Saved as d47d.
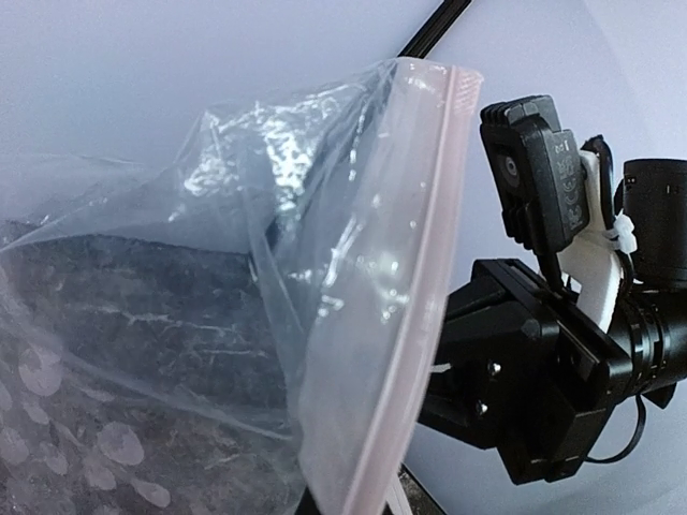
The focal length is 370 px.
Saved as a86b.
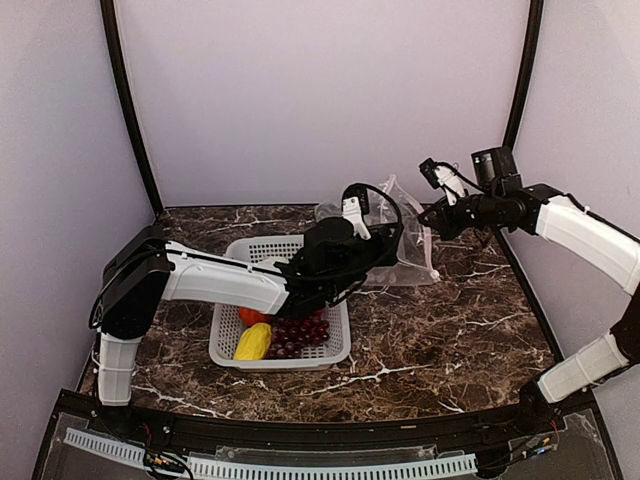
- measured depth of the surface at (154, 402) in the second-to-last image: 12.6 inches.
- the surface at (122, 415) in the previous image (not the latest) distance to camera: 11.1 inches.
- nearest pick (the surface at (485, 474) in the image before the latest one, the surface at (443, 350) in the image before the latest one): The surface at (443, 350) in the image before the latest one.
